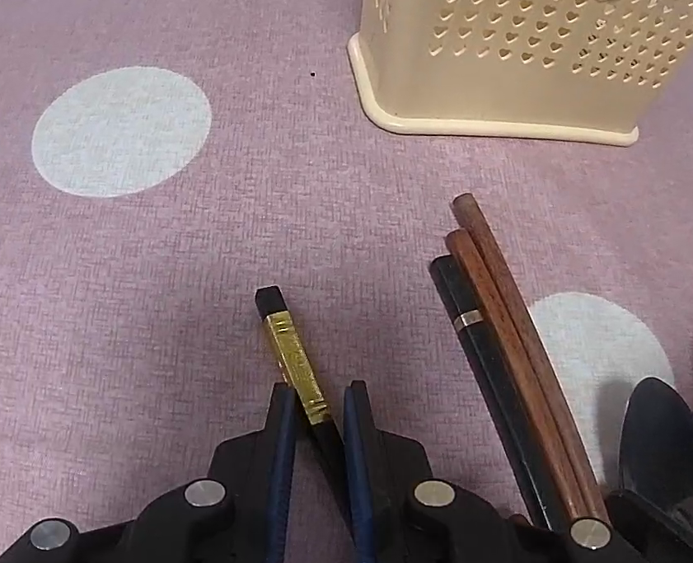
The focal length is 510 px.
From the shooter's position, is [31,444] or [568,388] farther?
[568,388]

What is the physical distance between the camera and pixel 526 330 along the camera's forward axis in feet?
0.476

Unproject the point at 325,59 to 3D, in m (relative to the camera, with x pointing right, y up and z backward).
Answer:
(-0.008, 0.093, -0.198)

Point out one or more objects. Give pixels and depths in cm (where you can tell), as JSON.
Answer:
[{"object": "counter", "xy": [5, 243], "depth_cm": 13.9}, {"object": "gold band", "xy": [294, 354]}]

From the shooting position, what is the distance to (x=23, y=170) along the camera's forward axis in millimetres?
153

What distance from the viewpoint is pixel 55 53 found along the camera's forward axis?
0.184m

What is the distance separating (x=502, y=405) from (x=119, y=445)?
10.3 cm

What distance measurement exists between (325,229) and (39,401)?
100mm

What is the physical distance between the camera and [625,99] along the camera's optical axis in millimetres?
178

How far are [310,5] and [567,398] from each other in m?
0.203

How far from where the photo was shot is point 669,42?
0.489 ft

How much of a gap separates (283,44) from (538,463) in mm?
187

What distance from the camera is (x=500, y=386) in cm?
13.5

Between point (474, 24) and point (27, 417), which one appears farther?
point (474, 24)

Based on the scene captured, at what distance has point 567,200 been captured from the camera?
17.8 cm

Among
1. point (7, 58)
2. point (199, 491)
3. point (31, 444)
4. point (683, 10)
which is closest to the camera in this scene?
point (199, 491)

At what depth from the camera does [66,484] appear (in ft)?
0.360

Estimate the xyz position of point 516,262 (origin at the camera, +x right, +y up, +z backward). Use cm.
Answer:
(5.6, 0.6, -16.2)
